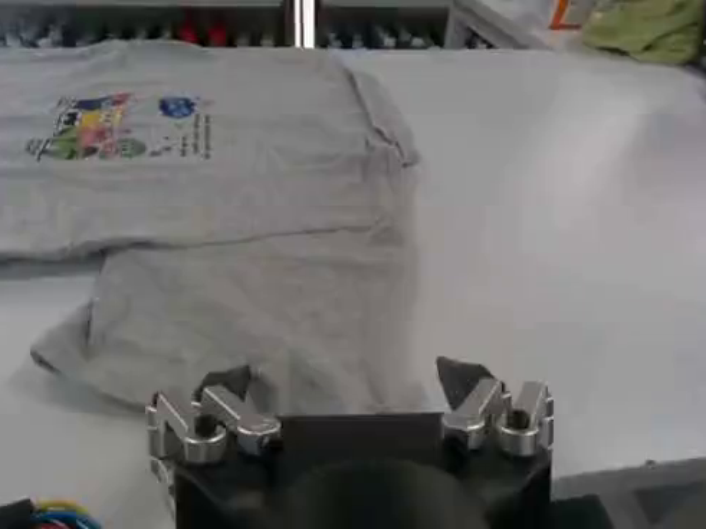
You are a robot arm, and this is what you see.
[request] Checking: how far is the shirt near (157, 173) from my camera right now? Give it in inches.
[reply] 14.4 in.
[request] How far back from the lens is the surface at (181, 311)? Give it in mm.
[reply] 258 mm.
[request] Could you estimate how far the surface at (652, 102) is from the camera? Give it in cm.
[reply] 55.7 cm.
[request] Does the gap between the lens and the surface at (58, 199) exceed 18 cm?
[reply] Yes.
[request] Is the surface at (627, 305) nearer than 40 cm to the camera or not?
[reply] Yes.
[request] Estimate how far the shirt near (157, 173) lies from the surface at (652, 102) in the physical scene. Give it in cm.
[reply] 54.3 cm.
